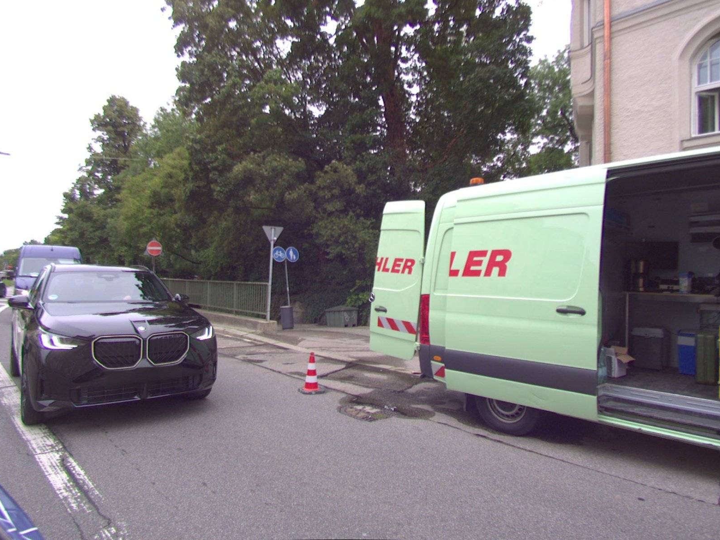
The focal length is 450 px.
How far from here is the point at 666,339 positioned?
481 centimetres

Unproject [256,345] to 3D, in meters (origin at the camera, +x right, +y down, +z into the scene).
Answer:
(-2.48, 1.76, 10.69)

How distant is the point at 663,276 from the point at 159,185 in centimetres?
2629

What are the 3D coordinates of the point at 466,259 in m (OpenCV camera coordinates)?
(1.13, -0.10, 4.78)

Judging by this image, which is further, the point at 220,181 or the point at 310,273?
the point at 310,273

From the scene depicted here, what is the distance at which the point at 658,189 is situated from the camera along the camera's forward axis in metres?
5.13

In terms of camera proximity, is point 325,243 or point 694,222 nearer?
point 694,222

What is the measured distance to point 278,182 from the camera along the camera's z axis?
718 inches

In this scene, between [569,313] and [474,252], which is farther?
[474,252]

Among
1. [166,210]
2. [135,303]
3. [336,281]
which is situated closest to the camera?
[135,303]

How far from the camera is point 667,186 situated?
509 cm

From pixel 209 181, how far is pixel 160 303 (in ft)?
39.9

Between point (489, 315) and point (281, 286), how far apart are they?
18.7 meters

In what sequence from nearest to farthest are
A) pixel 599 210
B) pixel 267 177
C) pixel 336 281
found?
pixel 599 210
pixel 267 177
pixel 336 281

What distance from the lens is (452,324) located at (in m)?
4.79

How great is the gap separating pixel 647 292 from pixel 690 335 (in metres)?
0.63

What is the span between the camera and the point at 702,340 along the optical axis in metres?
4.58

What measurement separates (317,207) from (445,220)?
50.4 feet

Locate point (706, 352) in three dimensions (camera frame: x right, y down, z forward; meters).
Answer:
(3.16, 0.73, 4.19)

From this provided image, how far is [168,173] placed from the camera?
2583cm

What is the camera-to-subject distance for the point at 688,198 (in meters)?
4.93

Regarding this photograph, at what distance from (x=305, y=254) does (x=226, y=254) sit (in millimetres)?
4436

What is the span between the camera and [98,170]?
48.5 metres
